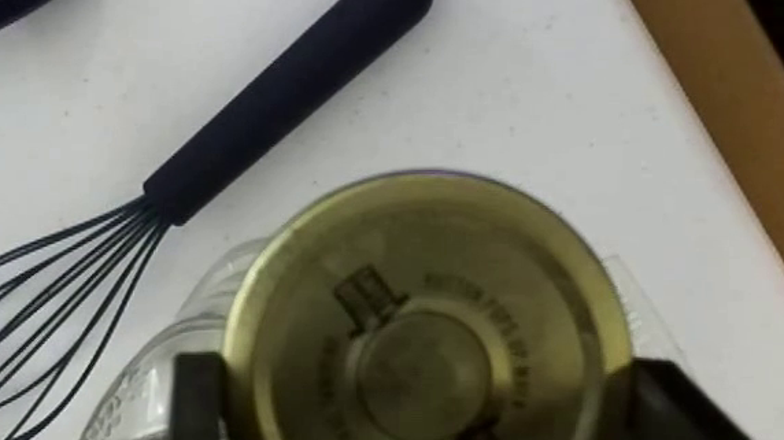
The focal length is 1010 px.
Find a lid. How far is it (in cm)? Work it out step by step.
Location: (426, 340)
Opposite edges: (230, 378), (627, 378)
Size in pixels = 627 − 230 = 397 px
True size ≈ 6.1 cm
Distance = focal length × true size ÷ size in pixels = 1010 × 6.1 ÷ 397 = 15.5 cm
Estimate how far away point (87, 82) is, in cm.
38.6
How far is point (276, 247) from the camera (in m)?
0.15
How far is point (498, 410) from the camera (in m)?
0.15
